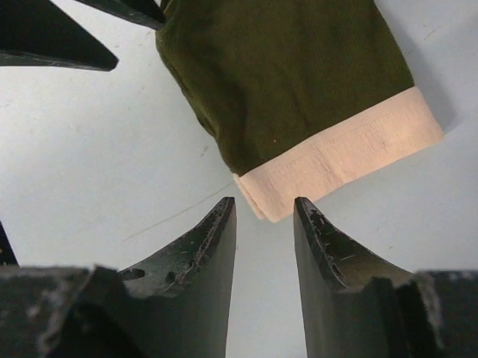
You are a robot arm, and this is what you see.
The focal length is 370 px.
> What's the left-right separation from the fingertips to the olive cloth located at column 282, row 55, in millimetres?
Approximately 11 millimetres to the right.
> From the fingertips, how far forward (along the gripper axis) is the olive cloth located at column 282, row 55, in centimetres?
12.8 centimetres.
